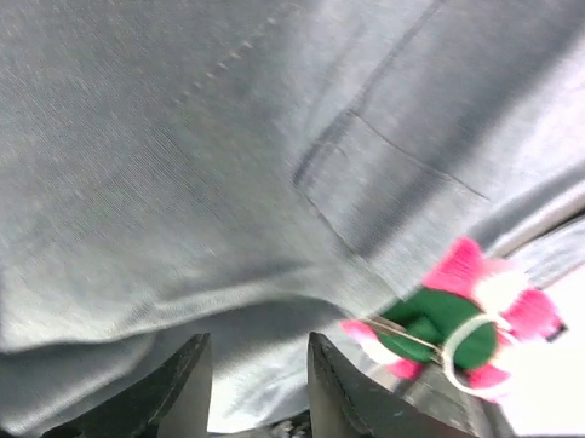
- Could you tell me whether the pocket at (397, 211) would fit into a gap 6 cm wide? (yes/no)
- yes
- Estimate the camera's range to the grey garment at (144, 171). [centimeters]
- 11.9 cm
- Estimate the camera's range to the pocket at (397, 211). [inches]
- 5.3 in
